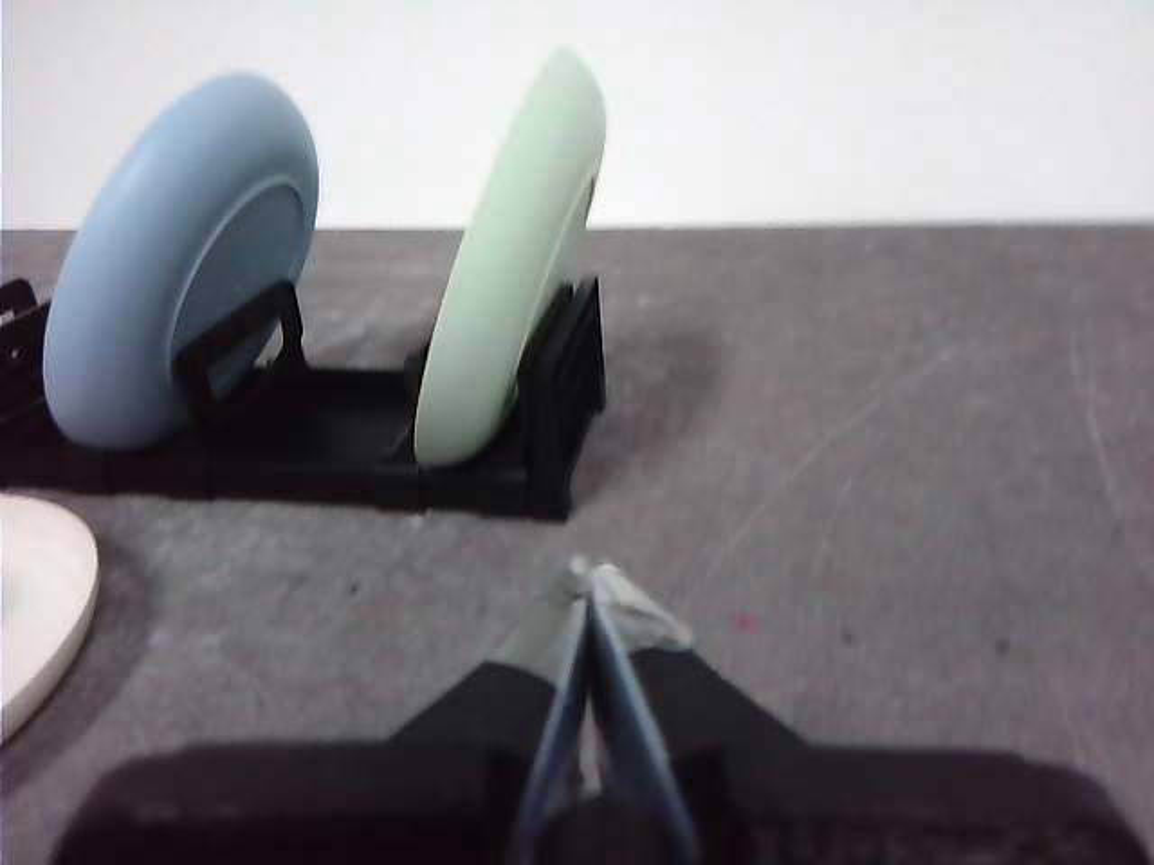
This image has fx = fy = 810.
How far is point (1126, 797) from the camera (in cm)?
23.8
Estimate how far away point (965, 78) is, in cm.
66.9
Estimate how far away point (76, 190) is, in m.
0.84
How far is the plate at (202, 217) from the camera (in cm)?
36.9
